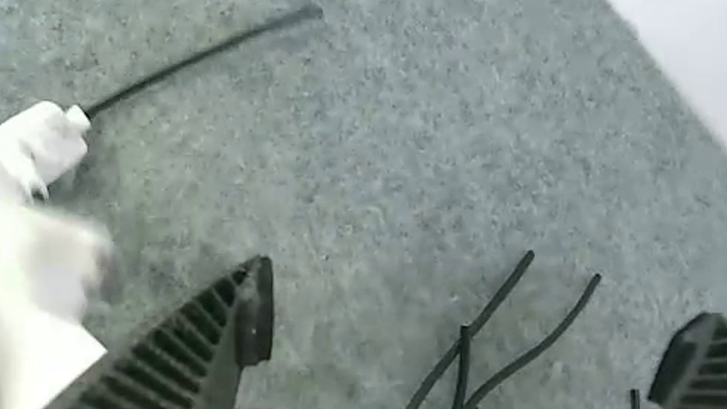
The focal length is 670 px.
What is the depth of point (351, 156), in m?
0.366
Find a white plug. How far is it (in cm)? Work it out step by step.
Position in the image: (11, 163)
Opposite edges: (7, 120), (47, 184)
Size in the image = sqrt((47 - 7)^2 + (184 - 120)^2) = 75 px
True size ≈ 3.3 cm
Depth = focal length * true size / size in the image = 670 * 3.3 / 75 = 29.5 cm
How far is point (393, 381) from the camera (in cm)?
35.0
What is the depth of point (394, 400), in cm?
34.8
